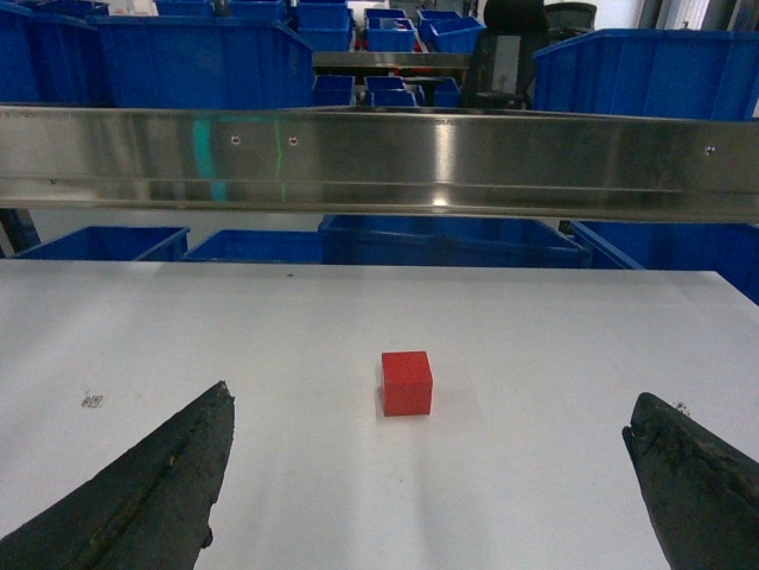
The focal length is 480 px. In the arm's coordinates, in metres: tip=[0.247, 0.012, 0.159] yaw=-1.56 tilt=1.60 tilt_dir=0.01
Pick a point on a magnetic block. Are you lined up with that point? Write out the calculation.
Magnetic block: pixel (404, 382)
Spot straight below the gripper: below the picture
Offset right in the picture ≈ 0.001 m
Offset up in the picture ≈ 0.198 m
Picture right, in the arm's axes = (cos(yaw), sin(yaw)) = (cos(-1.56), sin(-1.56)) = (0.011, -1.000)
Picture up, in the arm's axes = (-sin(yaw), cos(yaw)) = (1.000, 0.011)
Move = offset right × picture right + offset up × picture up = 0.001 × (0.011, -1.000) + 0.198 × (1.000, 0.011) = (0.198, 0.001) m
Goal = tip + move = (0.247, 0.012) + (0.198, 0.001) = (0.445, 0.013) m
Distance to move = √(0.198² + 0.001²) = 0.198 m
Lined up (within 0.02 m)? 0.198 ≥ 0.02, so no
